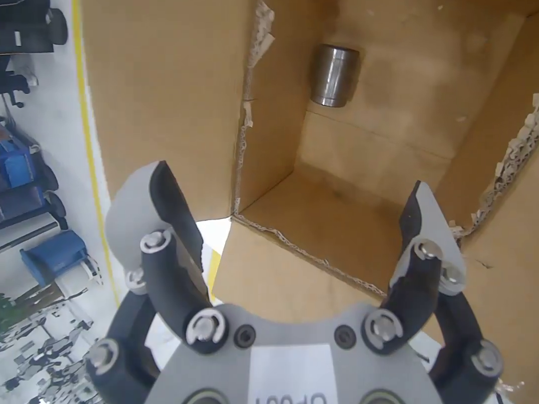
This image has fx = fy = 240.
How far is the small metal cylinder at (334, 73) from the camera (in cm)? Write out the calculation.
Physical size ≈ 7.1 cm
Edges: (328, 106), (340, 46)
Size in pixels = sqrt((340 - 328)^2 + (106 - 46)^2) = 61 px
Depth = focal length * physical size / size in pixels = 240 * 7.1 / 61 = 27.9 cm
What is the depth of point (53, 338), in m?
2.72
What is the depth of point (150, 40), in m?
0.16
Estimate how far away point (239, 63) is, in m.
0.22
